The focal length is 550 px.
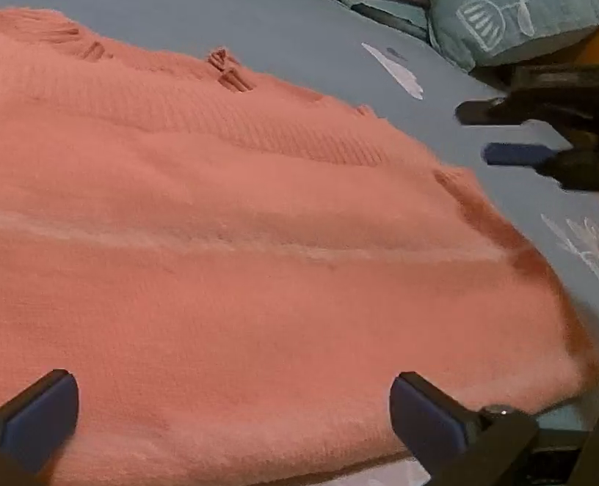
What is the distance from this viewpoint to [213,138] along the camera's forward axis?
28.7 centimetres

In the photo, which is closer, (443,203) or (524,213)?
(443,203)

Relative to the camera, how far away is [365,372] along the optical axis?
8.89 inches

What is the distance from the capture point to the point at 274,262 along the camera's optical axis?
242mm

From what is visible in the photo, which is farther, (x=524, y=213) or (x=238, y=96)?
(x=524, y=213)

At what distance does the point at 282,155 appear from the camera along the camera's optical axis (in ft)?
1.024

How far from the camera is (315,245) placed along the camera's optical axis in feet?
0.866

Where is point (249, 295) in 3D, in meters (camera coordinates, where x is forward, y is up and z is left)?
(0.222, -0.021, 0.020)

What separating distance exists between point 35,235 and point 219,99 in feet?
0.586

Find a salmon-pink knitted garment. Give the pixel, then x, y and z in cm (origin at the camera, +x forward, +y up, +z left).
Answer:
[95,232], at (19.8, 0.4, 7.7)

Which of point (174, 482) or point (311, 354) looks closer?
point (174, 482)

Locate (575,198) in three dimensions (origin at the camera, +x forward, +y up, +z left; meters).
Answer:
(0.721, 0.065, -0.401)

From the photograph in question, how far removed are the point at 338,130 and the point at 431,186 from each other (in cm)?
7.7

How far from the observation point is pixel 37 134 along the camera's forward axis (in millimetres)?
214

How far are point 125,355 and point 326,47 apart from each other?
520 millimetres

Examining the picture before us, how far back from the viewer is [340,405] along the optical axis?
20.5cm

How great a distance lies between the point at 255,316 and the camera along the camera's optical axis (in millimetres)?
215

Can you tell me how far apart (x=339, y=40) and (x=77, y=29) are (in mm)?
410
